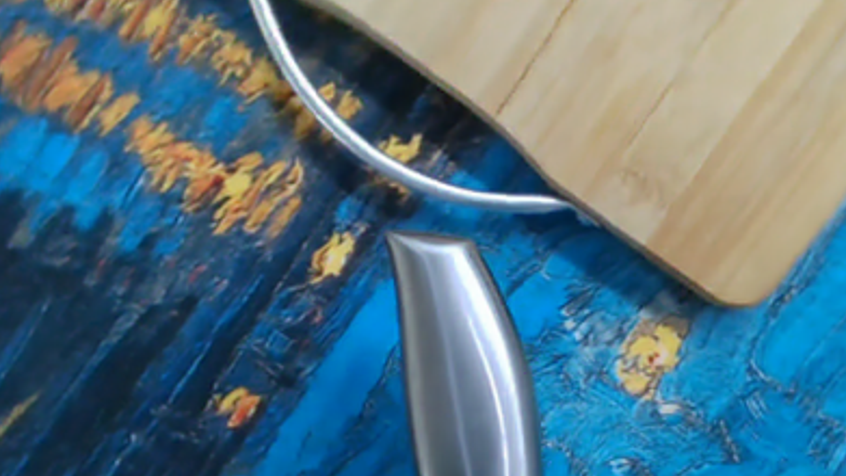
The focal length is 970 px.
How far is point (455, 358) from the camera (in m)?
0.164
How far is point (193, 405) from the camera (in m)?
0.292
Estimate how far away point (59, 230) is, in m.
0.288
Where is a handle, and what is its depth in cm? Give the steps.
Position in the image: (470, 392)
Edge pixels: (414, 434), (536, 417)
Size in pixels = √((536 − 414)² + (434 − 417)²) = 123 px
Real size ≈ 2.1 cm
Depth = focal length × real size ÷ size in pixels = 970 × 2.1 ÷ 123 = 16.6 cm
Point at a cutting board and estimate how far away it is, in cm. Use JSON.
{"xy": [702, 72], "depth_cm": 27.0}
